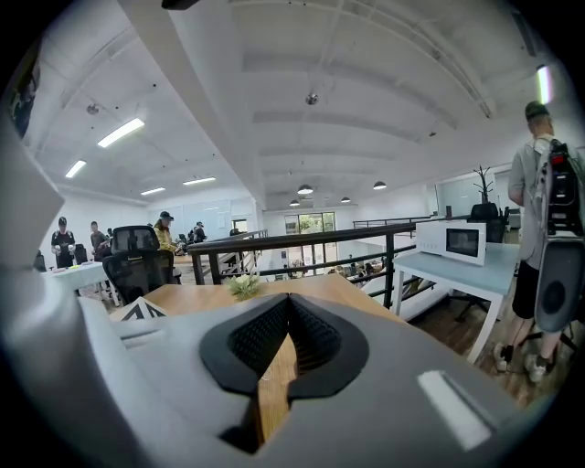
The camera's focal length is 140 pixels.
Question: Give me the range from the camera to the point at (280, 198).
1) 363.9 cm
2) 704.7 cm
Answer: 2

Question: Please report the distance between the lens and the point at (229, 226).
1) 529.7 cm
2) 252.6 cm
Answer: 1

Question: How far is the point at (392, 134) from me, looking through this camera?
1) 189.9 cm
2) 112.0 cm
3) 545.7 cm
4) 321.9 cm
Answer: 4

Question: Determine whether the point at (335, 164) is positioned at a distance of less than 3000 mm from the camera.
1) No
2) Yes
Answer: 1

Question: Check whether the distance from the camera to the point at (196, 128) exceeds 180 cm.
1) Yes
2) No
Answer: 1

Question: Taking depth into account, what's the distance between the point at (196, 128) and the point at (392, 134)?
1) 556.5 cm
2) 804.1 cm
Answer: 1

